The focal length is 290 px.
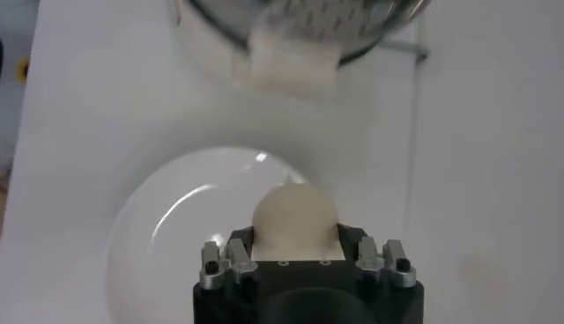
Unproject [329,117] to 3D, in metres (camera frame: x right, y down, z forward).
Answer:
(0.075, -0.084, 0.488)

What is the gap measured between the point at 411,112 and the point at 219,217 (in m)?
0.395

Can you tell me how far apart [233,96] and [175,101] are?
3.24 inches

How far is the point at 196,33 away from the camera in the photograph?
13.47 inches

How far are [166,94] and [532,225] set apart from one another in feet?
1.669

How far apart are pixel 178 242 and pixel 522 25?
0.564 m

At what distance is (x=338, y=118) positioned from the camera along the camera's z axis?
49.4cm

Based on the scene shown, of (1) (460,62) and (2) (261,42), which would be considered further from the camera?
(1) (460,62)

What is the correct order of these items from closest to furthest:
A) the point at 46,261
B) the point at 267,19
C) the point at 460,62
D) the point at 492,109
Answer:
the point at 267,19 < the point at 46,261 < the point at 492,109 < the point at 460,62

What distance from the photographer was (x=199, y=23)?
12.11 inches

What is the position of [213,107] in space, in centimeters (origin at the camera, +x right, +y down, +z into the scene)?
(-10.4, -8.8, 42.7)

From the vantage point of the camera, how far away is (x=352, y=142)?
1.642 feet

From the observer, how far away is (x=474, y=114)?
44.8 cm

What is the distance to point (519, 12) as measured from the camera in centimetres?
40.7

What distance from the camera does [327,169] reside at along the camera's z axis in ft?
1.587

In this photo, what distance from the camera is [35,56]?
35.9 centimetres

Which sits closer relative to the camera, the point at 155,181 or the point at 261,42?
the point at 261,42
